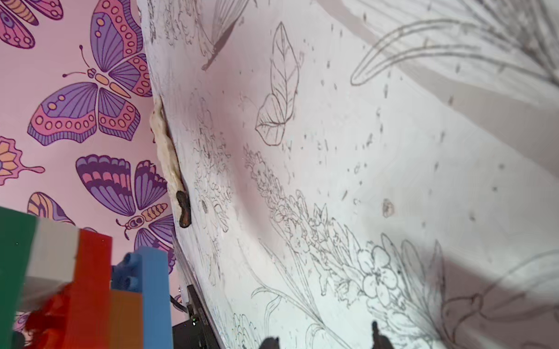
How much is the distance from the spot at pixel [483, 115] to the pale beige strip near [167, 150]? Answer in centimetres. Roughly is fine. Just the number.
49

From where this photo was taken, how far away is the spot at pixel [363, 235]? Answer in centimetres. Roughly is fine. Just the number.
12

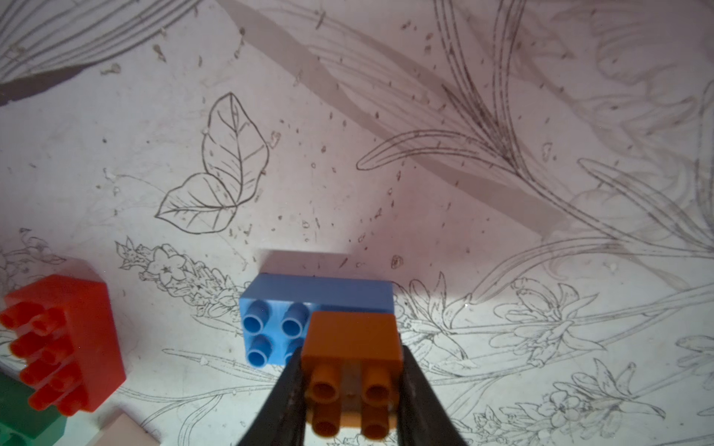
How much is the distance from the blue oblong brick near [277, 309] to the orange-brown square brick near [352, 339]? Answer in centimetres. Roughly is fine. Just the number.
4

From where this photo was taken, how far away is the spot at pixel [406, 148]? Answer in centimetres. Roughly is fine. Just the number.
10

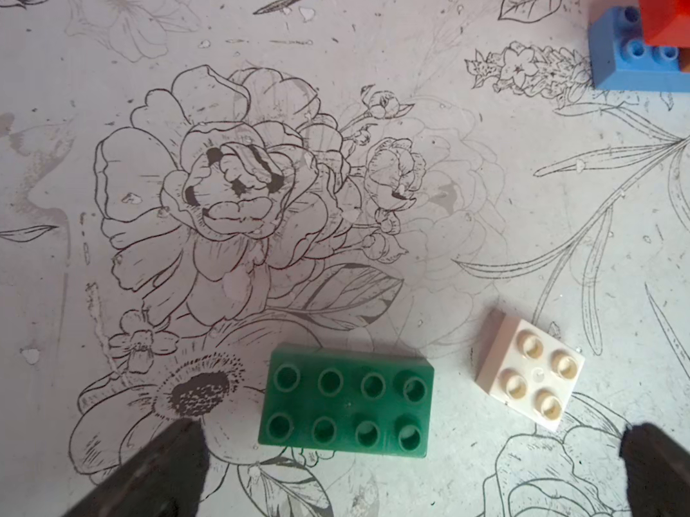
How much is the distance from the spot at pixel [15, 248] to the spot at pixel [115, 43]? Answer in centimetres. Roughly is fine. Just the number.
9

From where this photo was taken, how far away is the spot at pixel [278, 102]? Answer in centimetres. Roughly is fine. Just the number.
20

